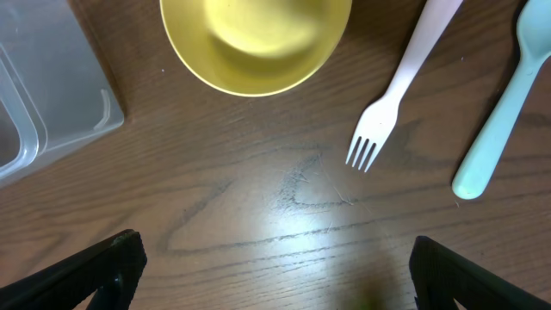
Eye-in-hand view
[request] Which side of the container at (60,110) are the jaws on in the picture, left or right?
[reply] Right.
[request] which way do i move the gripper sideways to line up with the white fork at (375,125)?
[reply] Right.
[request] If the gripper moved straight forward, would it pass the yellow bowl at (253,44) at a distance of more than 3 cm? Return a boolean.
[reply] True
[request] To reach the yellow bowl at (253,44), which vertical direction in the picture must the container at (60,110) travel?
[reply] Up.
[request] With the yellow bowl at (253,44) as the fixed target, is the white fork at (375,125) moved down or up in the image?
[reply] Up.
